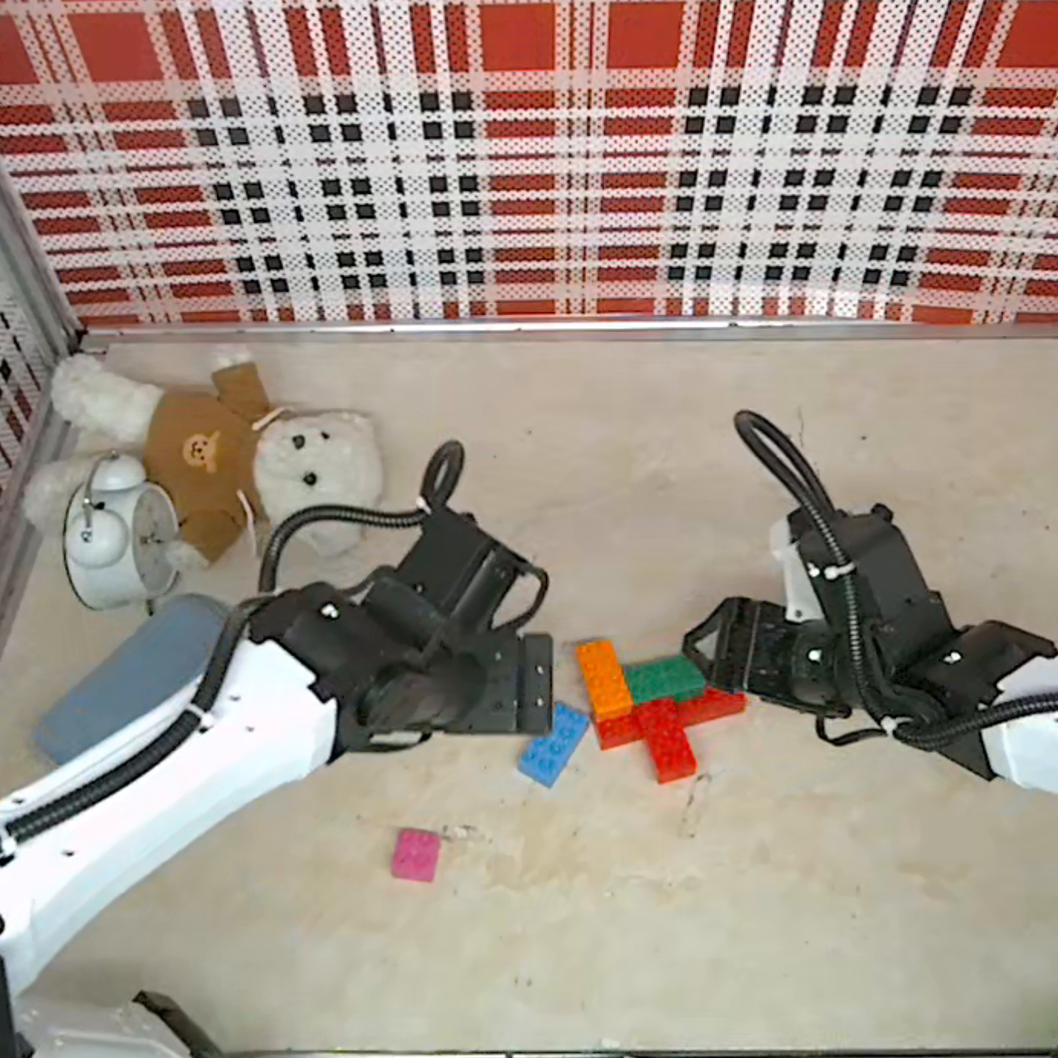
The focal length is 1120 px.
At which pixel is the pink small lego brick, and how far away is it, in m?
(415, 850), 0.862 m
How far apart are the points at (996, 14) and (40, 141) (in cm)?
89.7
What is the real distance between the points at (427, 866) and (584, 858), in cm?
12.2
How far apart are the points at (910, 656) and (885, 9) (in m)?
0.61
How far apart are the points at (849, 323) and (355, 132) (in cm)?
59.7
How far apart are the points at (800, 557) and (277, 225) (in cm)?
71.7
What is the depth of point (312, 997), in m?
0.82
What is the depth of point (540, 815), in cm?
89.5
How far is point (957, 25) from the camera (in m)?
1.00
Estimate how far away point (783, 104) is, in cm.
107.4
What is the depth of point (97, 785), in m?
0.47
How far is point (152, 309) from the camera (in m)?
1.27
